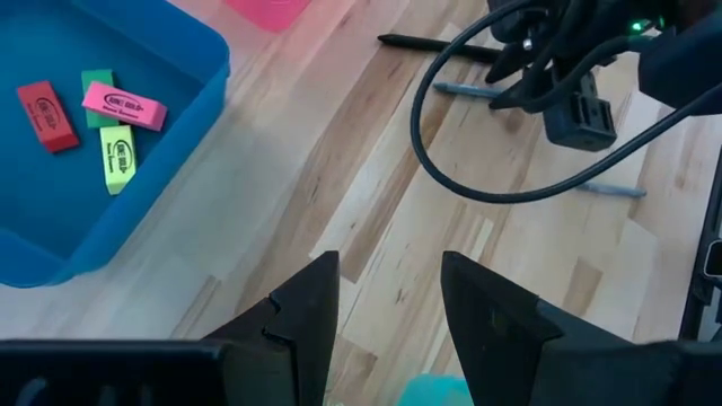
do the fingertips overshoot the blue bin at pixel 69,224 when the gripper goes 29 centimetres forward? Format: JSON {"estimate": true}
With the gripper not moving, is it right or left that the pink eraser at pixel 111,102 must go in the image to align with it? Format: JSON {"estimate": "right"}
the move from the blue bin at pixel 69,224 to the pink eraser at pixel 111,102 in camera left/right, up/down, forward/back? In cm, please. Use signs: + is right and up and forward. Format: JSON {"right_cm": 2.2, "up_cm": 8.9, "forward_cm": 1.0}
